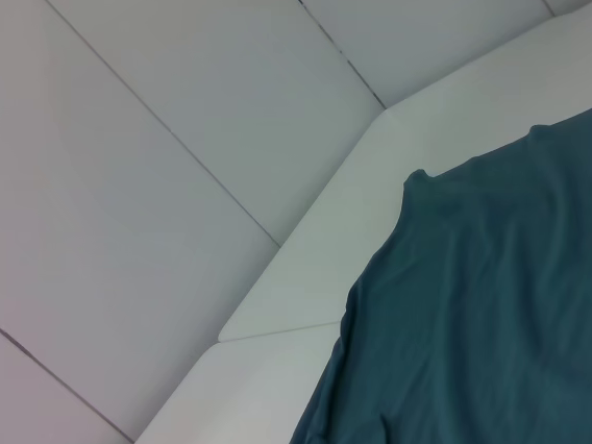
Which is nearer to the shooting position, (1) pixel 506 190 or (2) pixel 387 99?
(1) pixel 506 190

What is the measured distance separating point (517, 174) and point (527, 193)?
1.76 inches

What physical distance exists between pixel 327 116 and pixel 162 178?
0.360 metres

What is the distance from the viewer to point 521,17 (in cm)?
96.8

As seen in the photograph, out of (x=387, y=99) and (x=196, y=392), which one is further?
(x=387, y=99)

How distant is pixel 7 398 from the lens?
2.703 feet

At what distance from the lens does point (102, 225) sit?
92.4 cm

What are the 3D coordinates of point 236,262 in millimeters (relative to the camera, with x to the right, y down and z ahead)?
(-98, 66, 1038)

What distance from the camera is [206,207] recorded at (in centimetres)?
102.1

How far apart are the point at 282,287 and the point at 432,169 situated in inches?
10.52

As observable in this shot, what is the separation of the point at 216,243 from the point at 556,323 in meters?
0.658

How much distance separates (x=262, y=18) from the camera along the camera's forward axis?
1.115m

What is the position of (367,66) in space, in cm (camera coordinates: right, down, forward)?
(13.6, -29.8, 120.3)

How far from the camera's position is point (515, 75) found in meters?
0.878

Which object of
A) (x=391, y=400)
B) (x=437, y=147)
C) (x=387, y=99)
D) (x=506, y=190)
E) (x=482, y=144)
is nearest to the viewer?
(x=391, y=400)

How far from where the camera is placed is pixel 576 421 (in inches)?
14.57

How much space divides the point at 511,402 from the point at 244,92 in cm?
78.4

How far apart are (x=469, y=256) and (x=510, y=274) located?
0.228ft

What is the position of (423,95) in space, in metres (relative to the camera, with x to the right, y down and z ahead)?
(0.229, -0.228, 1.131)

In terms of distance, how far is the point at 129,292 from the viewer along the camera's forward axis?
0.932 meters

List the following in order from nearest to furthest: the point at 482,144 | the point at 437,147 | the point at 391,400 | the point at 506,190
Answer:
the point at 391,400, the point at 506,190, the point at 482,144, the point at 437,147

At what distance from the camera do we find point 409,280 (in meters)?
0.641

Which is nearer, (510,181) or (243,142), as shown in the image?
(510,181)
